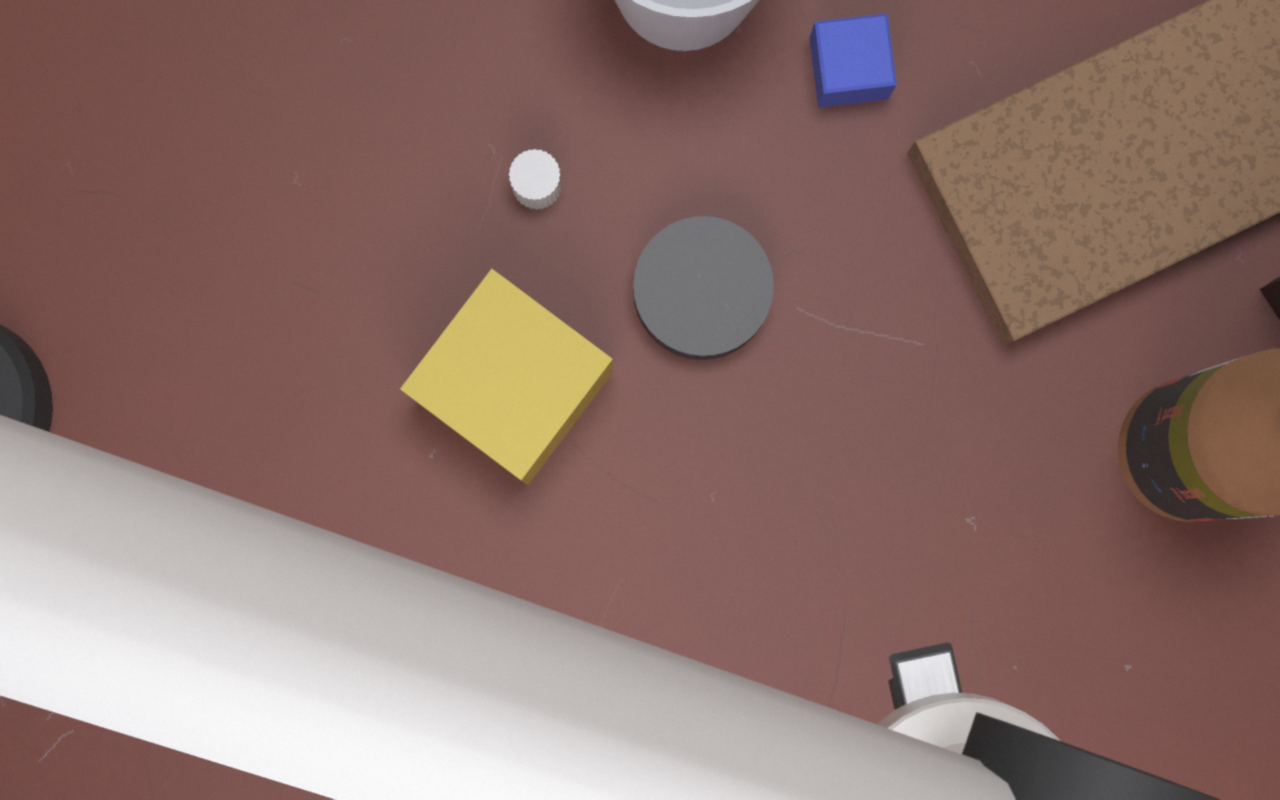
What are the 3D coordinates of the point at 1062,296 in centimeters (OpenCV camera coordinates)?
(17.2, -4.2, 88.5)

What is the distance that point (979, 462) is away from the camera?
90.7 cm

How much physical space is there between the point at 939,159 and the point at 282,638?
0.561 m

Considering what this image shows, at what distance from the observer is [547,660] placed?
1.307ft

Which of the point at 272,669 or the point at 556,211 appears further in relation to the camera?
the point at 556,211

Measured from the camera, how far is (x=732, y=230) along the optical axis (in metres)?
0.893

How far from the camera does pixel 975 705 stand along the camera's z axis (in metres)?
0.601

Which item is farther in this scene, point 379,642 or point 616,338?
point 616,338

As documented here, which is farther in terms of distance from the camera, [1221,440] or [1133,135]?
[1133,135]

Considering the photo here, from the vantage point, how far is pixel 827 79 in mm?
888

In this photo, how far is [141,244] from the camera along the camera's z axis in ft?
2.992

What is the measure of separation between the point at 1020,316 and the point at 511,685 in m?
0.529

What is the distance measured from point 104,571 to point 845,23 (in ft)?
1.907

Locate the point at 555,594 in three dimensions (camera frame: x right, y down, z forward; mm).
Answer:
(-35, 81, 902)

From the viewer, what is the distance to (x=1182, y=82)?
0.892m

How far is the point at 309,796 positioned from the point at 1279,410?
417 millimetres

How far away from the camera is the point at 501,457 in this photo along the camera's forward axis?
0.847m
